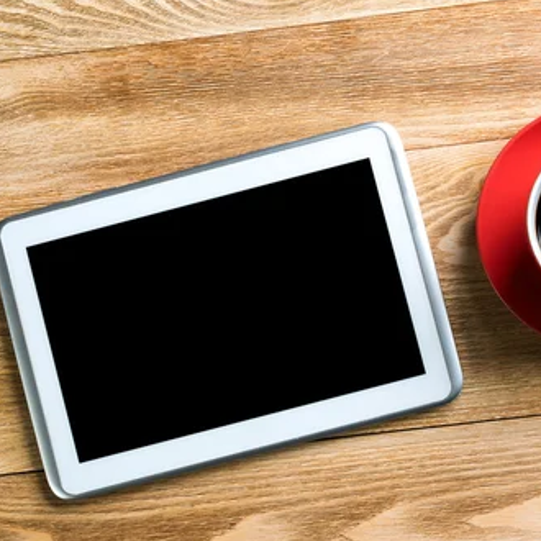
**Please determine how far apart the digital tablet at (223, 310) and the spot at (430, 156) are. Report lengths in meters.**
0.157 m or so.

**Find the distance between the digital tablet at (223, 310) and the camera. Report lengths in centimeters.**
Around 79.7 cm.

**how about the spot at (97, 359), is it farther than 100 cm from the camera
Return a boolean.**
False

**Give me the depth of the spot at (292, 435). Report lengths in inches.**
Estimated at 31.5 in.

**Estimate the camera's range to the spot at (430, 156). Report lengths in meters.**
I'd estimate 0.810 m.

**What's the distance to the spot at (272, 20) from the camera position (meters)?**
Close to 0.816 m.

